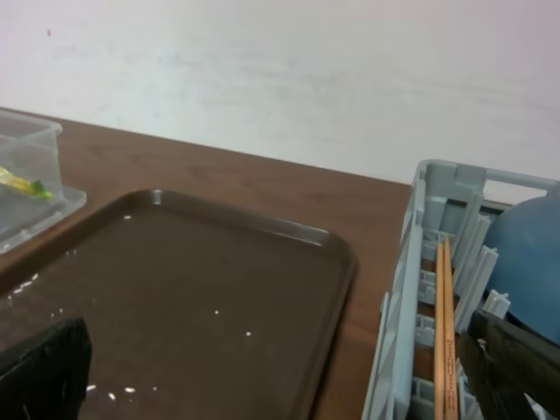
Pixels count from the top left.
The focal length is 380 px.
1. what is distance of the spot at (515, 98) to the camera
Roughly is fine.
508 mm
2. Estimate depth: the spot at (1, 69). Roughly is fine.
772 mm
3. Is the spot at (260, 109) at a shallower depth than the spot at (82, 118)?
yes
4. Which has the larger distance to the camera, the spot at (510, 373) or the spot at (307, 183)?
the spot at (307, 183)
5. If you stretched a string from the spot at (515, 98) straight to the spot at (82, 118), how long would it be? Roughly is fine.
762 mm
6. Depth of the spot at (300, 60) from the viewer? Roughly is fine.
573 mm
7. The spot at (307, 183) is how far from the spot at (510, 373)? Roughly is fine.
508 mm
